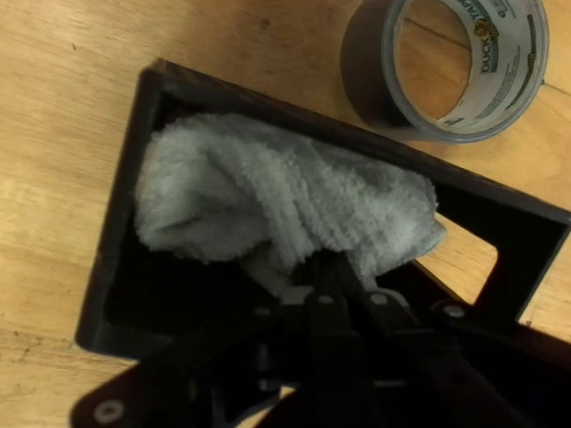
Estimate, in the real 3D scene, the distance from the tape roll at (501,65) to the towel at (285,190). In cm, please. Digits only.
17.7
Depth to the towel at (285,190), please. In cm, please. Digits only.
16.0
Tell me the distance from the viewpoint to the tape roll at (501,65). In cm, please. Digits only.
26.6
The spot at (324,114) — depth (cm)? Digits only.
26.7
Estimate the camera's range to the spot at (524,70). In cm, please. Digits only.
25.1
Is the spot at (553,267) more than 84 centimeters from where the picture was taken? Answer yes or no.
No.
In terms of depth, which comes first from the camera: the spot at (116,86) or the spot at (484,18)?
spot at (116,86)
